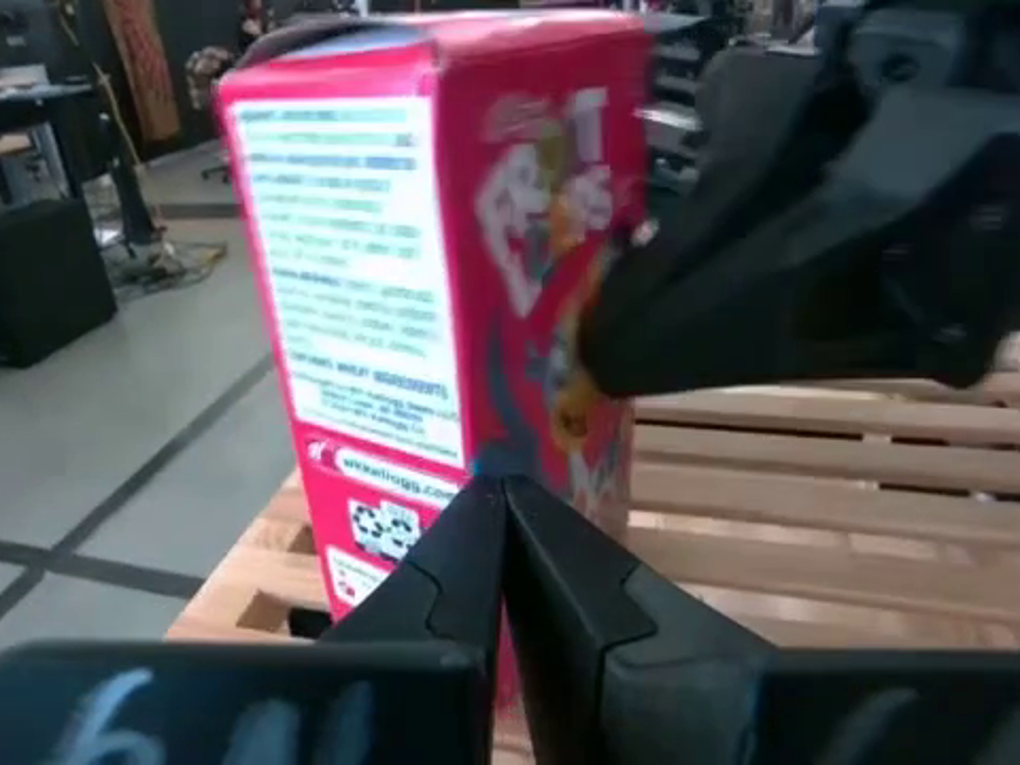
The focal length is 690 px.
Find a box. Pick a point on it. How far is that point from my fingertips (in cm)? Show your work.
Where the fingertips would meet: pixel (508, 508), depth ~ 11.0 cm
Box: pixel (432, 134), depth ~ 8.9 cm
Forward = object depth - fingertip depth = 8.9 - 11.0 = -2.1 cm
Right of the fingertips ~ -1.2 cm
Down from the fingertips ~ -5.2 cm
Distance = sqrt(forward**2 + right**2 + down**2) = sqrt((-2.1)**2 + (-1.2)**2 + (-5.2)**2) = 5.7 cm
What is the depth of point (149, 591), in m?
1.66
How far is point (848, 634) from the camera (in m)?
0.15
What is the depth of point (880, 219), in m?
0.12
